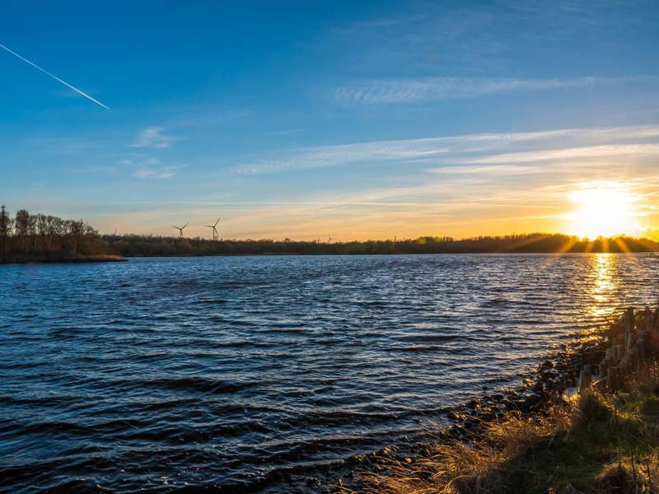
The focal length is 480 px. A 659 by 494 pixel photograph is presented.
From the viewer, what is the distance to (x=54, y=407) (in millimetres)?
14258

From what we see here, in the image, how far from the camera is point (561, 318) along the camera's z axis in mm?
31344

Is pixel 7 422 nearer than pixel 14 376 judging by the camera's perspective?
Yes

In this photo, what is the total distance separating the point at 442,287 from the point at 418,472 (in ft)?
155

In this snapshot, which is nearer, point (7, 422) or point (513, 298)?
point (7, 422)

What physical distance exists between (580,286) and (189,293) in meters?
44.3

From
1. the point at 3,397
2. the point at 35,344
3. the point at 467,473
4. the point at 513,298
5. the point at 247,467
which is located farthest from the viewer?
the point at 513,298

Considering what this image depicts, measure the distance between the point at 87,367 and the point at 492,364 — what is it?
52.3 feet

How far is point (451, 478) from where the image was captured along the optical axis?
7789mm

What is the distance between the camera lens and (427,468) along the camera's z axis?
32.0ft

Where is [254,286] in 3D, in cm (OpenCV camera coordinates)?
(-939, 487, 5950)

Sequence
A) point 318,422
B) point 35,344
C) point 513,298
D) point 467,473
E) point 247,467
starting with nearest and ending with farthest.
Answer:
point 467,473, point 247,467, point 318,422, point 35,344, point 513,298

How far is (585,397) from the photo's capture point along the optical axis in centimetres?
992

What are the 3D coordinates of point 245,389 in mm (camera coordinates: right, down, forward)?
(-2804, 4718, 15867)

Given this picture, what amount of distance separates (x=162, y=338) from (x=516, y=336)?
60.2 ft

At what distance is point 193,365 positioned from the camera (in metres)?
19.1

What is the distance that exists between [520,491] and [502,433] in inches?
129

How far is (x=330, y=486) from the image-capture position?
372 inches

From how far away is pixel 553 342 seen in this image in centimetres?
2312

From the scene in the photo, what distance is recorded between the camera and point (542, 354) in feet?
67.3

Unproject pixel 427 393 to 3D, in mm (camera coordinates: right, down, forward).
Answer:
(3090, 4616, 15000)

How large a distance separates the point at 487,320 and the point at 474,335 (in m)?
5.60

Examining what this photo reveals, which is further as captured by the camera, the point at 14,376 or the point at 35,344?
the point at 35,344
